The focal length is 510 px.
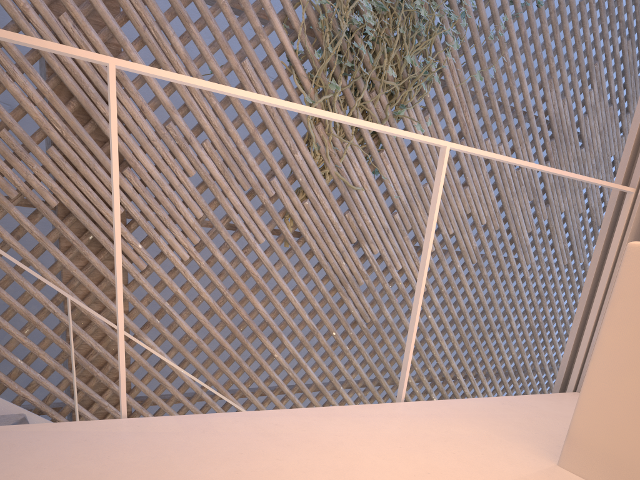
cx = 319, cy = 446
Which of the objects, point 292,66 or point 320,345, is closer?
point 292,66

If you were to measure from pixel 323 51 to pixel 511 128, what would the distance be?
1.27 m

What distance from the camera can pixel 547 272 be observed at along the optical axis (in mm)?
3489

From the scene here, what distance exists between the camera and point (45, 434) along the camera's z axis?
0.74m

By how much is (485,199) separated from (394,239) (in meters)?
0.71

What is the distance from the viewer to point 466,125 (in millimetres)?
2655

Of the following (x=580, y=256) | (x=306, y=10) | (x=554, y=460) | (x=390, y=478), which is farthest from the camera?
(x=580, y=256)

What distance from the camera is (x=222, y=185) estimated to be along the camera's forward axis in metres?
2.09

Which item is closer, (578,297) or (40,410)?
(40,410)

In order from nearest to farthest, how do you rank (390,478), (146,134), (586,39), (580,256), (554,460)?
(390,478) → (554,460) → (146,134) → (586,39) → (580,256)

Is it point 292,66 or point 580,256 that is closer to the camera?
point 292,66

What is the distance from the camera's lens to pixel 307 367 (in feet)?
8.75

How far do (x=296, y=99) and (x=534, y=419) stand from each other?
1810 mm

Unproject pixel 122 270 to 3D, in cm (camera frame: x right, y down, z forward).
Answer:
(-79, -70, 206)

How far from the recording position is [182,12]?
1.79 meters

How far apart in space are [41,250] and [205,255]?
5.98ft

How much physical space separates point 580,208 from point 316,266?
2093 mm

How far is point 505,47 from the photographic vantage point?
2.61 m

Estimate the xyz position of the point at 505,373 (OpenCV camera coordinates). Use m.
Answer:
(1.39, -0.55, 3.84)

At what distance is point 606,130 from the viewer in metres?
3.29

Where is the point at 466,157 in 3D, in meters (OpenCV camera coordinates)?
(0.78, -1.54, 2.74)

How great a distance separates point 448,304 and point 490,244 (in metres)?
2.06

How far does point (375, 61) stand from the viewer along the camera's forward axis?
2237 millimetres
